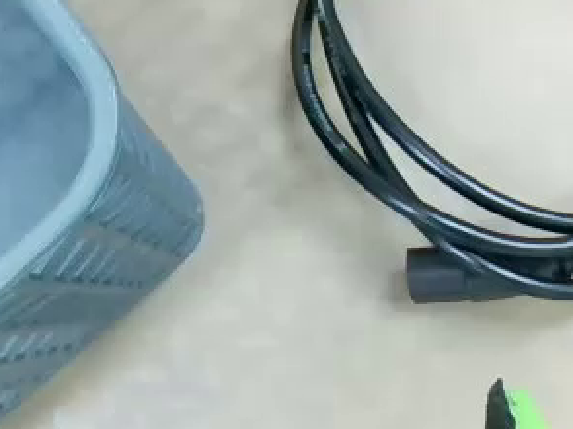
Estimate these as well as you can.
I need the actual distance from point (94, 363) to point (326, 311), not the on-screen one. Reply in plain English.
Straight line: 3.3 inches.

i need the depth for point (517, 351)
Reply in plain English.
Around 9.0 inches.

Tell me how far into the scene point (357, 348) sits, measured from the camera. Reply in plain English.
It's 9.2 inches away.

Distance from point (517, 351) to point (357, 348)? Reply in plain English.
2.2 inches

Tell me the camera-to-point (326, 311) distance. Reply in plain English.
I'd say 9.3 inches.

